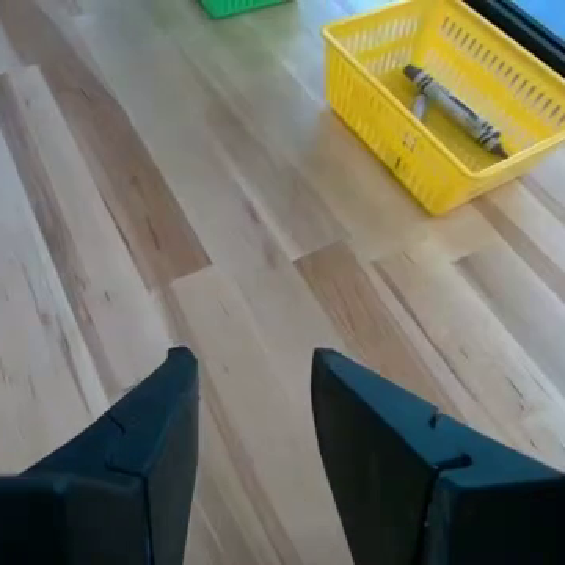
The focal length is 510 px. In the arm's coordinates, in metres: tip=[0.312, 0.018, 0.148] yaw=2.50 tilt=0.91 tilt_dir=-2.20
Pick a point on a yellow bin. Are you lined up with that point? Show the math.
Yellow bin: pixel (429, 33)
Spot straight below the gripper: (240, 495)
Offset right in the picture ~ 0.149 m
Offset up in the picture ~ 0.322 m
Picture right, in the arm's axes = (cos(yaw), sin(yaw)) = (cos(2.50), sin(2.50)) = (-0.801, 0.598)
Picture up, in the arm's axes = (-sin(yaw), cos(yaw)) = (-0.598, -0.801)
Move = offset right * picture right + offset up * picture up = 0.149 * (-0.801, 0.598) + 0.322 * (-0.598, -0.801) = (-0.312, -0.169) m
Goal = tip + move = (0.312, 0.018) + (-0.312, -0.169) = (0.000, -0.151) m
Length of the move = sqrt((-0.312)**2 + (-0.169)**2) = 0.355 m
Lined up (within 0.02 m)? 0.355 >= 0.02, so no
